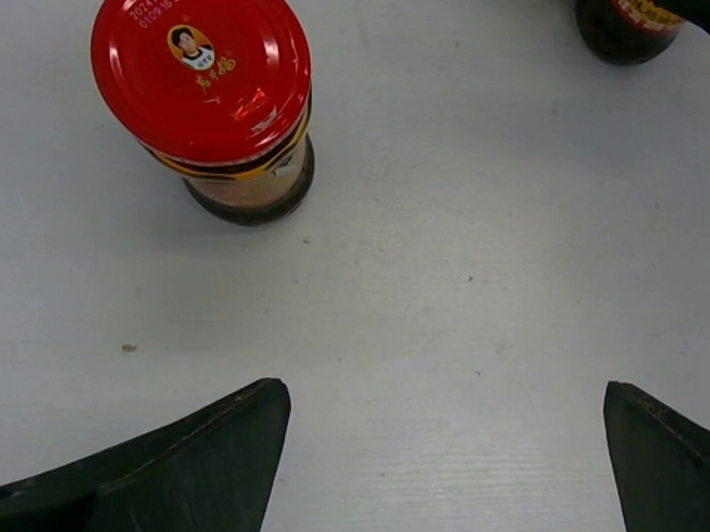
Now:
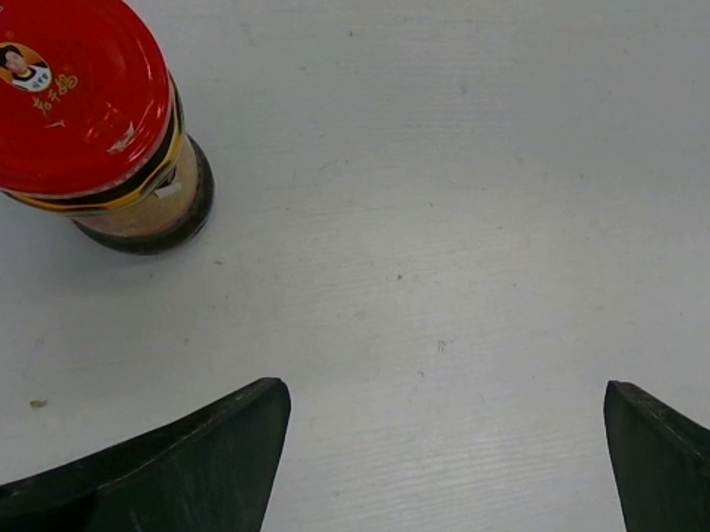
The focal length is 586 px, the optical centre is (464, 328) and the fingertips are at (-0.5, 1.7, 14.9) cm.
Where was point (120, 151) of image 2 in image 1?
[262, 131]
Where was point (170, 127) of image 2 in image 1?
[303, 114]
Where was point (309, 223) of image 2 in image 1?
[394, 216]
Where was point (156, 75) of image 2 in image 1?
[302, 67]
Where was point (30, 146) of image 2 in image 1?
[187, 116]
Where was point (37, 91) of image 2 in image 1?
[201, 69]
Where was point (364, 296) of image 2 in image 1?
[435, 292]
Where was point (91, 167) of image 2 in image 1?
[231, 141]
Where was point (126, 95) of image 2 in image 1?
[274, 82]
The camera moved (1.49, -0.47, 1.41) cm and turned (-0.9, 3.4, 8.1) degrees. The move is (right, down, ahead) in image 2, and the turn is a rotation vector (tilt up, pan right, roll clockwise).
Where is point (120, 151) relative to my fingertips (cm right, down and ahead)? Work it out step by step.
In image 1: (262, 131)
Lens distortion: small
With the camera's turn undone = (262, 131) rotated by (0.9, -3.4, -8.1) degrees = (194, 150)
Parallax in x = 194 - 120 = 74 px
Pixels from centre = 194 - 464 = -270 px
Depth = (focal length * move right - pixels from centre * move ahead) / parallax = (586 * 1.49 - (-270) * 1.41) / 74 = (873.14 - (-380.7)) / 74 = 1253.84 / 74 = 16.9 cm
Right of the camera: about -10.1 cm
Down from the camera: about -5.2 cm
Offset = (right, down, depth) - fingertips = (-10.1, -5.2, 16.9) - (-0.5, 1.7, 14.9) = (-9.6, -6.9, 2.0) cm
Between the fingers? no
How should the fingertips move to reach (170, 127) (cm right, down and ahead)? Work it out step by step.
In image 1: (303, 114)
Lens distortion: small
With the camera's turn undone = (303, 114) rotated by (0.9, -3.4, -8.1) degrees = (234, 127)
Parallax in x = 234 - 170 = 64 px
Pixels from centre = 234 - 464 = -230 px
Depth = (focal length * move right - pixels from centre * move ahead) / parallax = (586 * 1.49 - (-230) * 1.41) / 64 = (873.14 - (-324.3)) / 64 = 1197.44 / 64 = 18.7 cm
Right of the camera: about -9.5 cm
Down from the camera: about -6.5 cm
Offset = (right, down, depth) - fingertips = (-9.5, -6.5, 18.7) - (-0.5, 1.7, 14.9) = (-9.0, -8.2, 3.8) cm
Between the fingers? no
